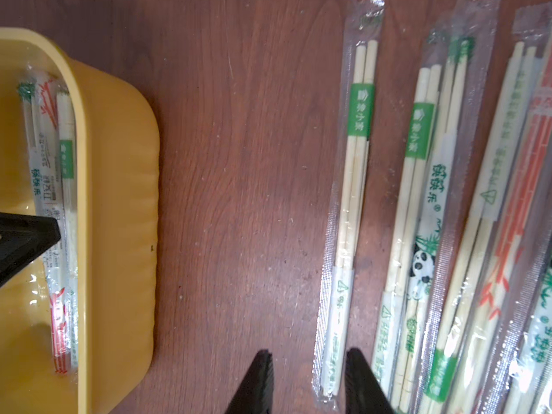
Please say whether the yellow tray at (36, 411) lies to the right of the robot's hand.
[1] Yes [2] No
[2] No
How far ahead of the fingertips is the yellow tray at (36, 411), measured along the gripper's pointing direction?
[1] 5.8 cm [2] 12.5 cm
[1] 5.8 cm
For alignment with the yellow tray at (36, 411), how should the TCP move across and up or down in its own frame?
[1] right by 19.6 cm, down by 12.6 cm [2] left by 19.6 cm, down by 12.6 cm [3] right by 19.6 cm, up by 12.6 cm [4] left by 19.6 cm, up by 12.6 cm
[2] left by 19.6 cm, down by 12.6 cm
